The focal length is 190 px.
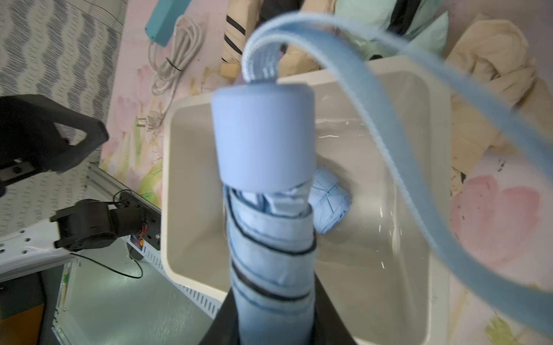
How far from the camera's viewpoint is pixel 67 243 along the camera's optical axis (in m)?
0.350

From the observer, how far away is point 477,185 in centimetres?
23.3

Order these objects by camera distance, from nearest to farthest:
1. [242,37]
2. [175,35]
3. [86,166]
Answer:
[242,37] → [175,35] → [86,166]

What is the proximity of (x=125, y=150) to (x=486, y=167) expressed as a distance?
744mm

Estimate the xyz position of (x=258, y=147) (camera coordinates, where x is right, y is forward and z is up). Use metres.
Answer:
(-0.004, 0.051, 0.005)

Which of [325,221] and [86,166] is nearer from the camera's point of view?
[325,221]

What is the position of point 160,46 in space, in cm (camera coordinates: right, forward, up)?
(-28.5, 48.7, 28.8)

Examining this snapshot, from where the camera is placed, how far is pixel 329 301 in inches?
2.76

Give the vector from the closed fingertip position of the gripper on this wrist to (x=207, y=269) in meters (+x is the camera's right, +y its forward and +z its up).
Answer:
(-0.088, 0.159, -0.073)

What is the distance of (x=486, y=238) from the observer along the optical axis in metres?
0.229

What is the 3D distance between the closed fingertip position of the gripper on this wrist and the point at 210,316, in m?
0.397

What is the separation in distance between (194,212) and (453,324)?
36.4cm

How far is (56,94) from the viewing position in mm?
518

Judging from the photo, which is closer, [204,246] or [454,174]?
[454,174]

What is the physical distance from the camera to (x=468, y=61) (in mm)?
186

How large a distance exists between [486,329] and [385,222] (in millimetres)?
148

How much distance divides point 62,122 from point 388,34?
0.329 m

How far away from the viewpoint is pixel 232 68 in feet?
1.169

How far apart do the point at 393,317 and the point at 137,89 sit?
26.74 inches

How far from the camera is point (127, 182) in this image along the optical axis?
1.758ft

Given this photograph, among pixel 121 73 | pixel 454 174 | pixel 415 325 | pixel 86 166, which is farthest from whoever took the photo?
pixel 86 166

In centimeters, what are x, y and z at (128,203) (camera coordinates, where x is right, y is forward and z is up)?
(-38.2, 50.9, -8.7)

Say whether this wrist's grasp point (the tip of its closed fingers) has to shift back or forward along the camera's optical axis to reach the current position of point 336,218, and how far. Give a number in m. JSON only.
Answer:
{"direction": "forward", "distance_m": 0.165}

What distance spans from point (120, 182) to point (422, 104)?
27.08 inches

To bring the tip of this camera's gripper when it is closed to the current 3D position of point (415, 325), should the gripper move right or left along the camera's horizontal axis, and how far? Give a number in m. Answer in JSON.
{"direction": "right", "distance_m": 0.109}

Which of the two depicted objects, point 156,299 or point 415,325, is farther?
point 156,299

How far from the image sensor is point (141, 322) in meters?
0.484
